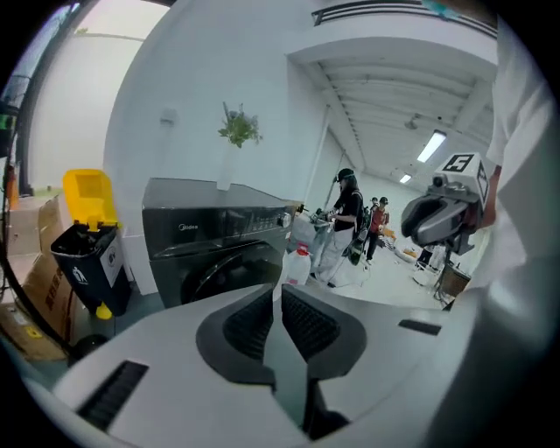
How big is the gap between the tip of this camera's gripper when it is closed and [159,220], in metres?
0.305

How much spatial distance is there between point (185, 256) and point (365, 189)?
18.929 ft

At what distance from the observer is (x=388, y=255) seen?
11.190ft

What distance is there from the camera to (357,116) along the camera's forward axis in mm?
1877

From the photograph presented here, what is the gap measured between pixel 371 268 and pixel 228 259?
318.2 centimetres

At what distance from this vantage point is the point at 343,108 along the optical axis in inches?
68.85

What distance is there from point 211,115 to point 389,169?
17.286 feet

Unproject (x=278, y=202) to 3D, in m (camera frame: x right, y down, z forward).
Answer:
(-0.001, -0.086, 0.582)

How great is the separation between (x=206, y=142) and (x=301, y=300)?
1087 mm

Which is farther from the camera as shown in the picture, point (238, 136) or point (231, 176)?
point (231, 176)

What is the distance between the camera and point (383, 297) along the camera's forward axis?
1.670 meters

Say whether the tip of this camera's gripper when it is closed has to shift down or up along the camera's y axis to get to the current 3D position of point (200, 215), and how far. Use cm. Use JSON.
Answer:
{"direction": "up", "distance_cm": 6.9}

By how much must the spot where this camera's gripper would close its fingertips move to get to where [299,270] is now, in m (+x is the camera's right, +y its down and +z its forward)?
(0.177, 0.384, 1.013)

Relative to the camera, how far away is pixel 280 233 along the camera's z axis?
592 millimetres

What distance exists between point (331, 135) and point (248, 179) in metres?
2.289

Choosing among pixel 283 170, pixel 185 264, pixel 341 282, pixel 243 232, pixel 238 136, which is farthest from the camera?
pixel 341 282

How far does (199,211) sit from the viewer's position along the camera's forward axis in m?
0.295

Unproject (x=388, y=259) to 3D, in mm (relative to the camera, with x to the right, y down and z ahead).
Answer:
(3202, 1100, 3106)

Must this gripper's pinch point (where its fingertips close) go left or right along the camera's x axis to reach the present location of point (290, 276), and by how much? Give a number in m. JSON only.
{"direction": "right", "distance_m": 0.100}

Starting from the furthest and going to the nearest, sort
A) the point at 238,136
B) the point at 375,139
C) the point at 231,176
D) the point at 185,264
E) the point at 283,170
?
1. the point at 375,139
2. the point at 283,170
3. the point at 231,176
4. the point at 238,136
5. the point at 185,264

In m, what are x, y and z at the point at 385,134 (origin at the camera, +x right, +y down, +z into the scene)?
(2.200, -1.811, 1.975)

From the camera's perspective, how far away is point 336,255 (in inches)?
68.17

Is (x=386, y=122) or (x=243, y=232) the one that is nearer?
(x=243, y=232)

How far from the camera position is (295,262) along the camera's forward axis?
1.123 metres

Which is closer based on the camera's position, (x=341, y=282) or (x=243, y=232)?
(x=243, y=232)

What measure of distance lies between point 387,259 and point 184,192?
14.862 ft

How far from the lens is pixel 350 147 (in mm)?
3060
